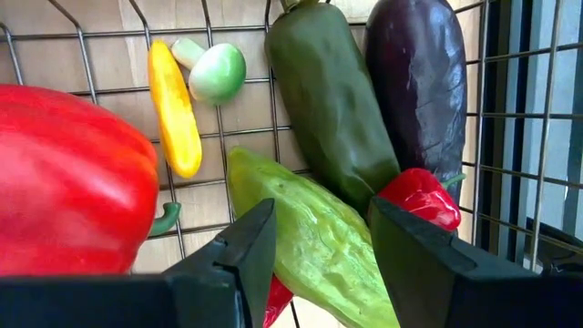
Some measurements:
To point right at the glossy red plastic pepper @ x=63, y=182, I need to shift 3.0 inches left and 0.8 inches up.
